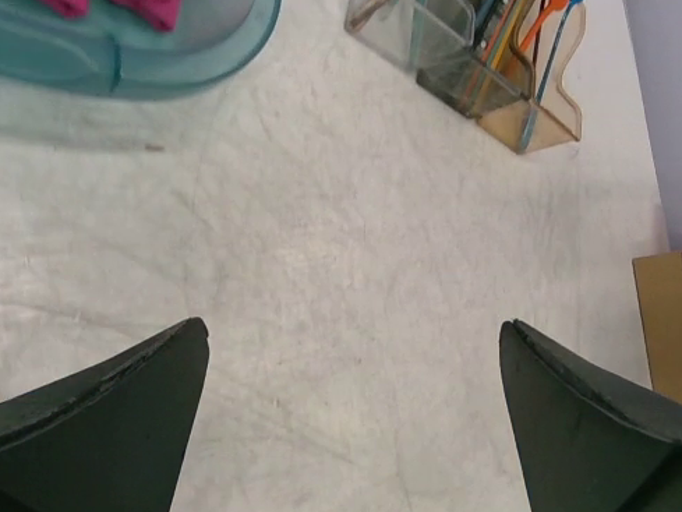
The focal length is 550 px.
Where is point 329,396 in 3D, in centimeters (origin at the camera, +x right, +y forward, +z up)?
(-0.7, 37.0, -9.5)

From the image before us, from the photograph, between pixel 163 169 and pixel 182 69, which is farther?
pixel 163 169

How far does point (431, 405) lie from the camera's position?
0.425 meters

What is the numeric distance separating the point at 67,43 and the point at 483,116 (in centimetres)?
36.9

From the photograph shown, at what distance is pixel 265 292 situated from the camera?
0.354 metres

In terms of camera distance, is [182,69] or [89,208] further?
[89,208]

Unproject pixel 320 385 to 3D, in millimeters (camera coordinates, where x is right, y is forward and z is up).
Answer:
(-14, 367, -87)

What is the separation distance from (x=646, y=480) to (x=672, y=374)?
0.680 meters

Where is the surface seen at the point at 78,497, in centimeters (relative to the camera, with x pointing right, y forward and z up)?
(-4.1, 8.6, -3.8)

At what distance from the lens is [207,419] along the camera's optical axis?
12.53 inches

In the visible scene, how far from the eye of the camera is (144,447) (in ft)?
0.359

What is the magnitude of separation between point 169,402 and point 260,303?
229mm

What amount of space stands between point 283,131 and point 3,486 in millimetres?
332

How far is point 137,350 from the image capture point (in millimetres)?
119

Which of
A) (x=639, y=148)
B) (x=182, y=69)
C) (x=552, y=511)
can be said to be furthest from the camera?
(x=639, y=148)

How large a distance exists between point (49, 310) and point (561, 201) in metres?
0.500

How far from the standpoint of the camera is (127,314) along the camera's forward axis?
0.990ft

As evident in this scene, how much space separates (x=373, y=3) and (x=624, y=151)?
451mm

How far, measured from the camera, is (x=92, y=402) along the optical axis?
3.57 inches

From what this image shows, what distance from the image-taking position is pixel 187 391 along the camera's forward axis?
0.439 feet

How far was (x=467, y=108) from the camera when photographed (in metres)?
0.490

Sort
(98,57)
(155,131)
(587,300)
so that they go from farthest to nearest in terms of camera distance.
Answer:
(587,300) → (155,131) → (98,57)

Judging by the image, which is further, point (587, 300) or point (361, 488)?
point (587, 300)
